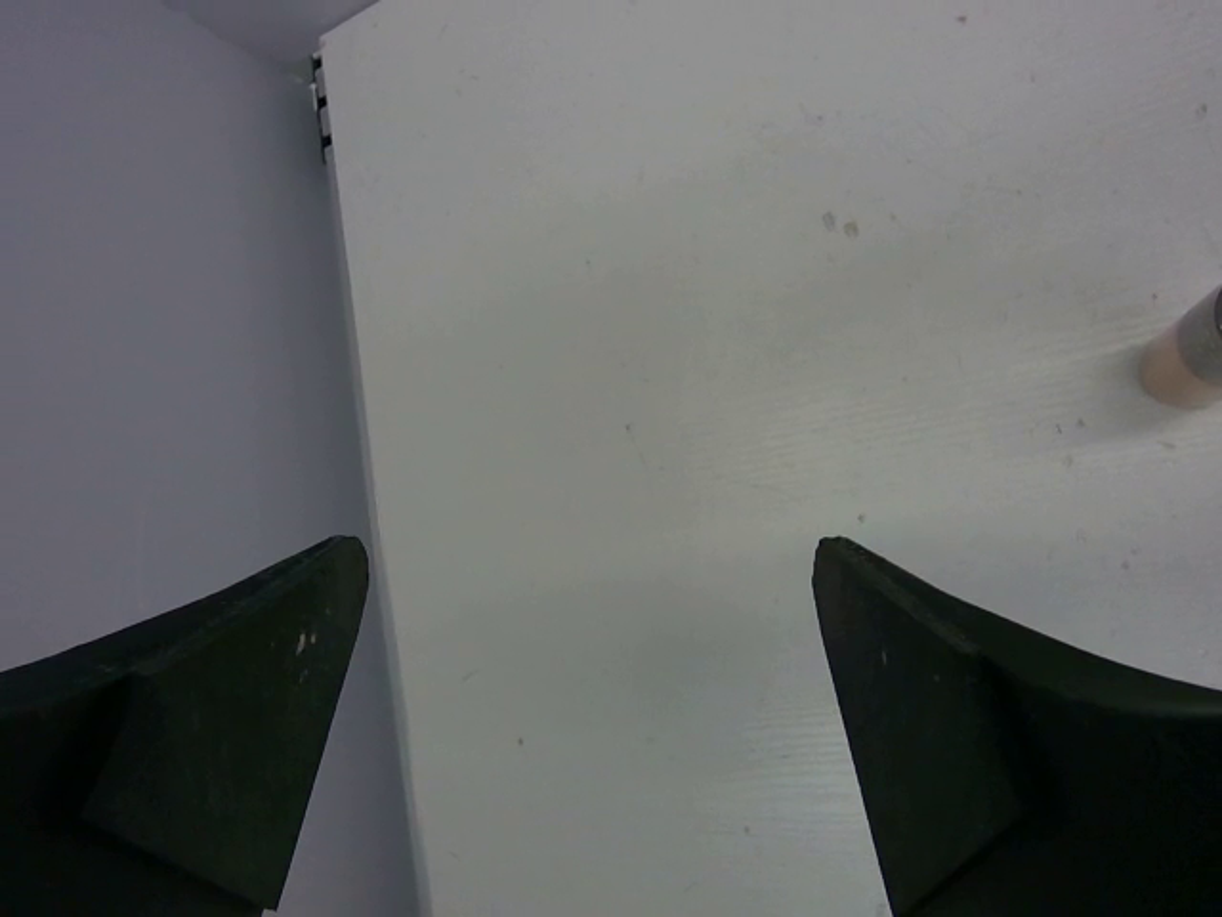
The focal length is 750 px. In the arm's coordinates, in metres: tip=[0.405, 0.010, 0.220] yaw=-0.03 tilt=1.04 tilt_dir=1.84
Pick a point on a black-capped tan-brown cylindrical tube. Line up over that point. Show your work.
Black-capped tan-brown cylindrical tube: at (1180, 363)
Where the gripper would land: (818, 537)
Offset right in the picture ≈ 0.128 m
Offset up in the picture ≈ 0.055 m
Picture right, in the arm's axes = (cos(yaw), sin(yaw)) = (cos(-0.03), sin(-0.03)) = (1.000, -0.030)
Picture up, in the arm's axes = (-sin(yaw), cos(yaw)) = (0.030, 1.000)
Move = offset right * picture right + offset up * picture up = 0.128 * (1.000, -0.030) + 0.055 * (0.030, 1.000) = (0.130, 0.051) m
New position = tip + move = (0.405, 0.010) + (0.130, 0.051) = (0.535, 0.061) m
Length of the move = sqrt(0.130^2 + 0.051^2) = 0.140 m
Already lined up (within 0.02 m)? 0.140 >= 0.02, so no
